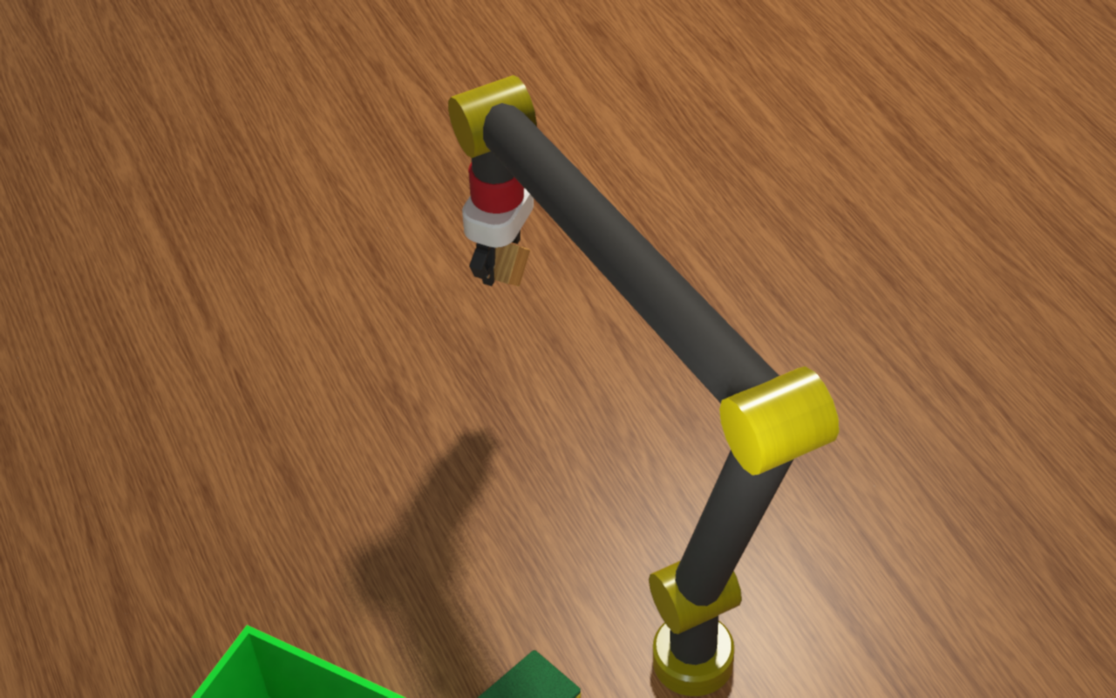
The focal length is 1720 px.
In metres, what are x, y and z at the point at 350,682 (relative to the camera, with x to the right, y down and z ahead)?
(-0.199, 0.319, 1.641)

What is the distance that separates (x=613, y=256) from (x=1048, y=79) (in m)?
1.14

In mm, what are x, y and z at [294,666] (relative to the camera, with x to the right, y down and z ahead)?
(-258, 310, 1679)

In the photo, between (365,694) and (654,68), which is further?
(654,68)

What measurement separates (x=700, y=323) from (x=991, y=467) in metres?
0.67

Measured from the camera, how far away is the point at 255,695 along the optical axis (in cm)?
173.6

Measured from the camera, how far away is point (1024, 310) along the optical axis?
208.9cm

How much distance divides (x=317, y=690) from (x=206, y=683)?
113 mm

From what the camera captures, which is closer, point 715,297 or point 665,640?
point 665,640

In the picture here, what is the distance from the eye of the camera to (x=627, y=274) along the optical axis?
1.47m

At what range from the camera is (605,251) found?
4.902ft

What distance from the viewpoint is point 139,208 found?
2.29 m

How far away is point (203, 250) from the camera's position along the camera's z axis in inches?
87.62

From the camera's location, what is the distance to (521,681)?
5.678ft

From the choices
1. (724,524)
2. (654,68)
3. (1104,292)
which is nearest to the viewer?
(724,524)

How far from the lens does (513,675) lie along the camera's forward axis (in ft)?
5.70

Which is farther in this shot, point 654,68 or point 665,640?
point 654,68

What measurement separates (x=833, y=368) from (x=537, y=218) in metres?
0.45

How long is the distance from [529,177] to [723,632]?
0.51 metres

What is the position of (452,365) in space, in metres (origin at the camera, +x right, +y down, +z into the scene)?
(-0.128, 0.019, 2.070)

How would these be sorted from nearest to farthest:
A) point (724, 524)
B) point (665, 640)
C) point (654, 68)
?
1. point (724, 524)
2. point (665, 640)
3. point (654, 68)

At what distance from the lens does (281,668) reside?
1.70 m

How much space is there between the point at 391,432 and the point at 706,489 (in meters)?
0.38
